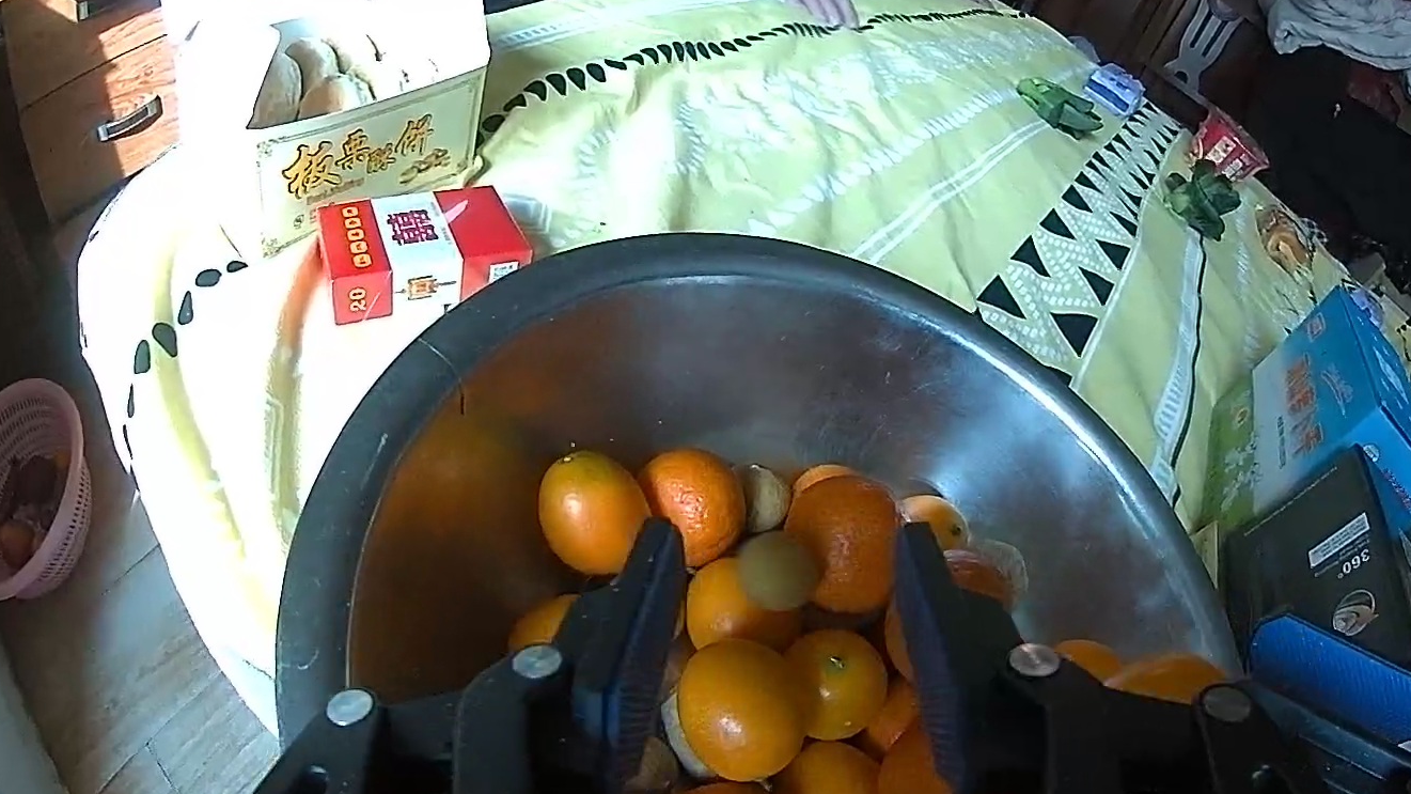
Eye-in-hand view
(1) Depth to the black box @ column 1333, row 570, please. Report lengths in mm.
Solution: Its depth is about 202 mm.
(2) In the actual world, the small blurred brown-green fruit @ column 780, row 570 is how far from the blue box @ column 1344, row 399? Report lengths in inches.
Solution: Approximately 13.0 in.
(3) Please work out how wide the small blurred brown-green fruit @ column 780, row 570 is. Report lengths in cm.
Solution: Something like 2.0 cm.
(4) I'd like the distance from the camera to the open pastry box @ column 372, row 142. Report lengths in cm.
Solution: Roughly 23.4 cm.
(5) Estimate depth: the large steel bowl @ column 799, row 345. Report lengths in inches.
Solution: Estimated at 9.3 in.
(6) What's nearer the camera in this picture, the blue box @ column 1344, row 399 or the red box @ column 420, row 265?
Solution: The closer one is the red box.
